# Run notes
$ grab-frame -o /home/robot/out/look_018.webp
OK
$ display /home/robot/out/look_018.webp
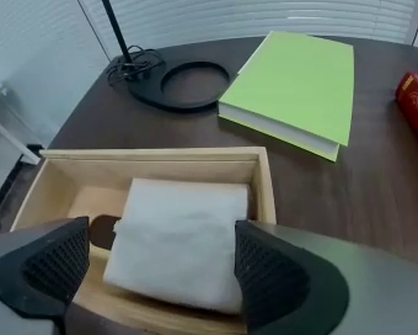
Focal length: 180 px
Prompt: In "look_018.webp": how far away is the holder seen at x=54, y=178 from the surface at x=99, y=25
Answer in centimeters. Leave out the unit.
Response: 56

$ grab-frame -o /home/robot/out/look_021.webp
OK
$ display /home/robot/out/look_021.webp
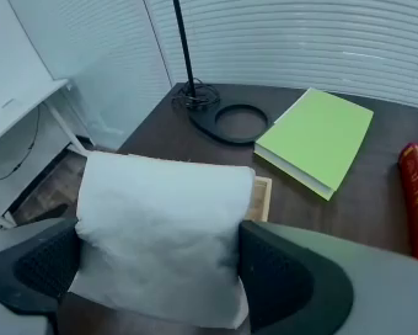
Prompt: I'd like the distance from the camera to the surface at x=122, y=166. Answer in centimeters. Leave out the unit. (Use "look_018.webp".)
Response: 15

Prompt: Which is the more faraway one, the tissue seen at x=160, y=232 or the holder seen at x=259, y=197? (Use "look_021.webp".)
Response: holder

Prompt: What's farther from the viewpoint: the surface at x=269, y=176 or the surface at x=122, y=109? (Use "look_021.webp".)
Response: surface at x=122, y=109

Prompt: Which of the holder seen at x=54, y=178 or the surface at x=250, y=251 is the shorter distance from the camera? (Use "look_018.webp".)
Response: surface at x=250, y=251

